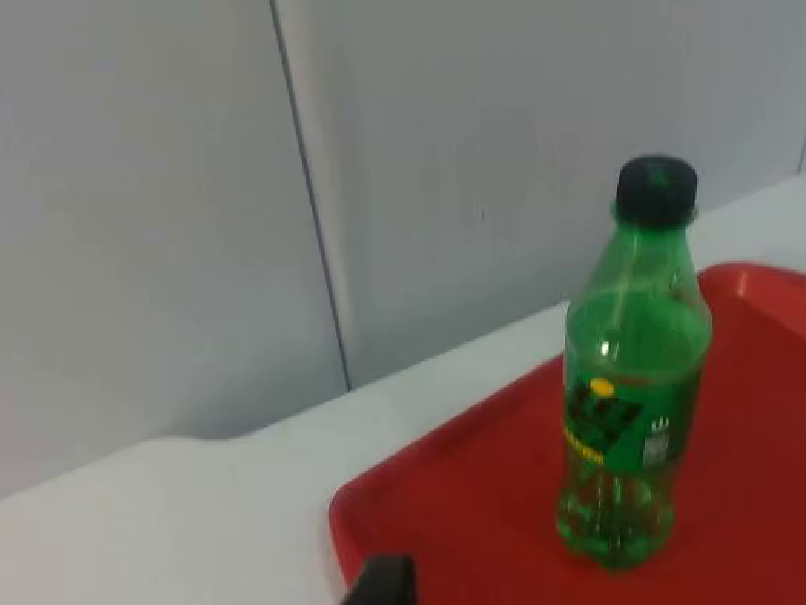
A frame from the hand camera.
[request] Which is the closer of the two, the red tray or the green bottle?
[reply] the green bottle
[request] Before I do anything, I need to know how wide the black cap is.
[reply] approx. 1.1 inches
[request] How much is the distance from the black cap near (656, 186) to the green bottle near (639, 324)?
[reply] approx. 2.4 inches
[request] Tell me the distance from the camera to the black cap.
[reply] approx. 13.9 inches
